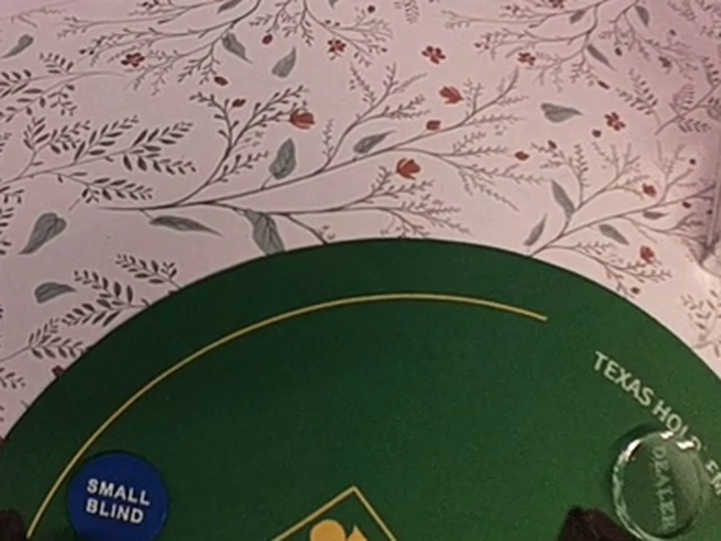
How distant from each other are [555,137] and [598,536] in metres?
0.370

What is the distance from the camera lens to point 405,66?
0.430 metres

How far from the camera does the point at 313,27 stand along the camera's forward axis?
0.436 meters

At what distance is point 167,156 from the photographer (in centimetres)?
36.8

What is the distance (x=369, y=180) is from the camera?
38.0 centimetres

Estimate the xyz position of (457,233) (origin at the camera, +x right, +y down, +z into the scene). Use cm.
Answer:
(5.7, -2.2, 37.1)

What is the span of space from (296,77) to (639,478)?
1.062 ft

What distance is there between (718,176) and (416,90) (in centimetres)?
23.8

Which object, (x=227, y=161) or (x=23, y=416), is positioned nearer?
(x=23, y=416)

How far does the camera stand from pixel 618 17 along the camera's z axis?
50.0 cm

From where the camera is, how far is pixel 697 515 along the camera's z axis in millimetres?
307

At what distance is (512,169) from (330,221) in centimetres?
12.7

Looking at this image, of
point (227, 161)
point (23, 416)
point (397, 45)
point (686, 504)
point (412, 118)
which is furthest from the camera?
point (397, 45)

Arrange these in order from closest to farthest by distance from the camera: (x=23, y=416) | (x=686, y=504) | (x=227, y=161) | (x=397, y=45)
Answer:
(x=23, y=416)
(x=686, y=504)
(x=227, y=161)
(x=397, y=45)

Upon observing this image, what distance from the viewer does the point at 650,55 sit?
0.483m

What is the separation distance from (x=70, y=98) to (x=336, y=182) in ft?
0.610

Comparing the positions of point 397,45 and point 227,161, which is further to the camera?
point 397,45

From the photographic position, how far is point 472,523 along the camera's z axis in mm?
294

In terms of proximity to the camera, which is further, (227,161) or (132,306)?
(227,161)

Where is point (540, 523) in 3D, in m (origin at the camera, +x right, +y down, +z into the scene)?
(0.092, 0.127, 0.298)

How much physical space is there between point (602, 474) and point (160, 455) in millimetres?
226

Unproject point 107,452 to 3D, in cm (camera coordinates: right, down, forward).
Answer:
(-12.0, 8.9, 28.3)

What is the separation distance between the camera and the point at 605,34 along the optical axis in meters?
0.485
